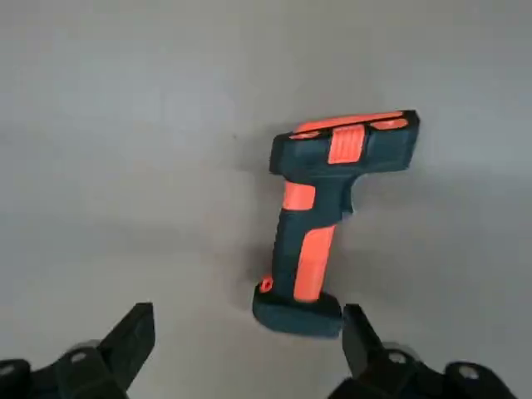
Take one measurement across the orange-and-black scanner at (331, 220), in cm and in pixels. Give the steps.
Physical span: about 17.3 cm
Opposite edges: (314, 335), (348, 116)
Span in the image = sqrt((348 - 314)^2 + (335 - 116)^2) = 222 px
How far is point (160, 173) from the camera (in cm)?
27.3
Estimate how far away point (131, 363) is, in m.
0.12
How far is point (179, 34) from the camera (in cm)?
25.3
